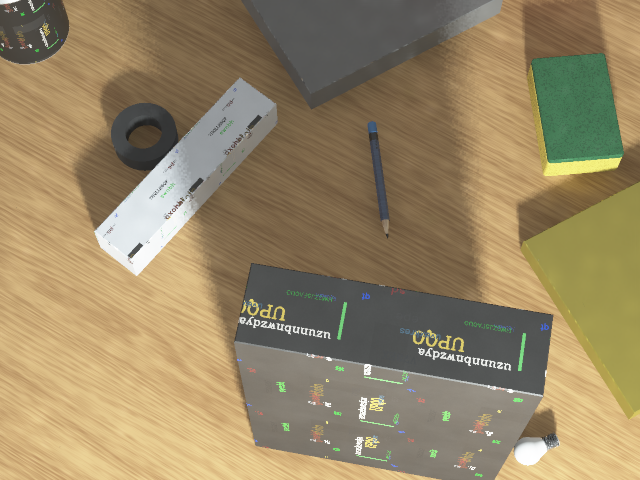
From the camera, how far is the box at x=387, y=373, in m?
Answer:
0.811 m
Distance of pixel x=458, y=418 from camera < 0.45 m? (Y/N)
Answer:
N
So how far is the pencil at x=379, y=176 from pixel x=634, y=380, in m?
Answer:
0.275 m
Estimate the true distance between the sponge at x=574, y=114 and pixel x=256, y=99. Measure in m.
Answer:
0.274 m
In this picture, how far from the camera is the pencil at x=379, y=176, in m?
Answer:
1.149 m
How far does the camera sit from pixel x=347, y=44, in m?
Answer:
1.171 m
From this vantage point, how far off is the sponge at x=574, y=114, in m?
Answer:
1.142 m
